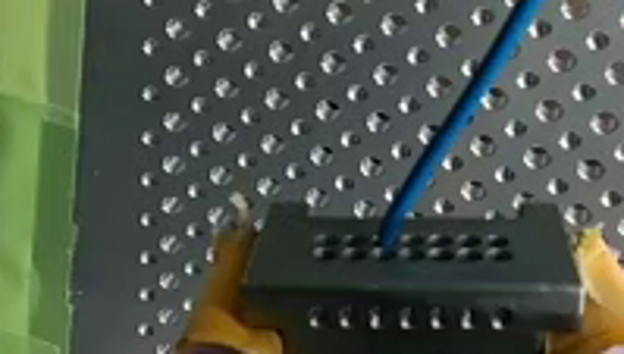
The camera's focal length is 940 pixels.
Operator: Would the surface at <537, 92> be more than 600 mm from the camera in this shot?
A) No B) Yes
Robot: A
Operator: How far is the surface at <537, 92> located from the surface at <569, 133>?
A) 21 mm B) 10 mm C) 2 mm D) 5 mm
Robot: A
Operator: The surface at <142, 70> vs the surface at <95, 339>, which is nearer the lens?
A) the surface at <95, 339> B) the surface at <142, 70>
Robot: B
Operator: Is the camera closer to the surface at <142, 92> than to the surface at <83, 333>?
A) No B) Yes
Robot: B
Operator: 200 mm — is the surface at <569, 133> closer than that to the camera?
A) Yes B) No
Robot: B
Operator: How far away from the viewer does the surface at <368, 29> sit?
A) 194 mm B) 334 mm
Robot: B
